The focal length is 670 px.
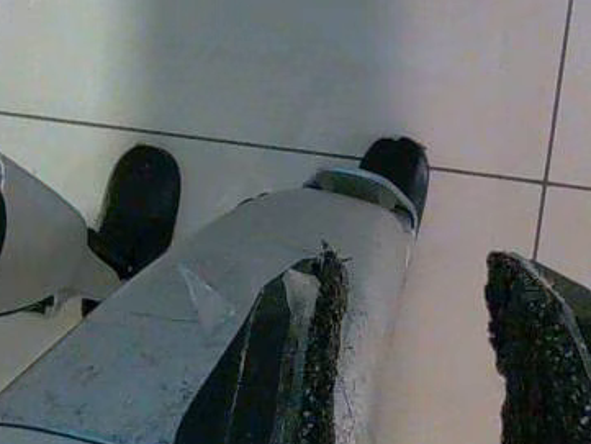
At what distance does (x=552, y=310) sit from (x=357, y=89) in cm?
55.4

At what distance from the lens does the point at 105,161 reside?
0.659 metres

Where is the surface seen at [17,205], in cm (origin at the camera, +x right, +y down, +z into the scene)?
(-15.6, -1.0, 39.1)

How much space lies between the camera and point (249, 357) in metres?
0.086

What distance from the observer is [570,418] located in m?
0.074

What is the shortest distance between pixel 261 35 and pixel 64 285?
289 millimetres

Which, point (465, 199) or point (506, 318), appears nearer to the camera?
point (506, 318)

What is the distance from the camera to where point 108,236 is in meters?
0.624

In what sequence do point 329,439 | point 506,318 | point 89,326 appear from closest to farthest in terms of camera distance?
point 329,439 < point 506,318 < point 89,326

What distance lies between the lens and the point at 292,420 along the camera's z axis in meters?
0.077

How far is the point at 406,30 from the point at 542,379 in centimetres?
57.0

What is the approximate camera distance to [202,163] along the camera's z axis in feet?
2.126

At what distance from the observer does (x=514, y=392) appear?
0.314 feet

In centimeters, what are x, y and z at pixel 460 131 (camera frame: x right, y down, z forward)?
(15.5, -8.4, 60.8)

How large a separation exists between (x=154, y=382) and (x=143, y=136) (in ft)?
1.819

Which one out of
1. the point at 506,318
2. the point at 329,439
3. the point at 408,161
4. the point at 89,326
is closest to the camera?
the point at 329,439

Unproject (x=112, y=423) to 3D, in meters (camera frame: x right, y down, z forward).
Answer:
(-0.030, 0.034, 0.115)

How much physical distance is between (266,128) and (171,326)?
50.7cm

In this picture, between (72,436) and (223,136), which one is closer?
(72,436)

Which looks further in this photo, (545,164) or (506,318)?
(545,164)

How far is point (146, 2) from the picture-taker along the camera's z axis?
65.3cm

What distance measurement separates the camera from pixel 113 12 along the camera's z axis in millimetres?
659

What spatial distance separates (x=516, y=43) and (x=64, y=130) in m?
0.440
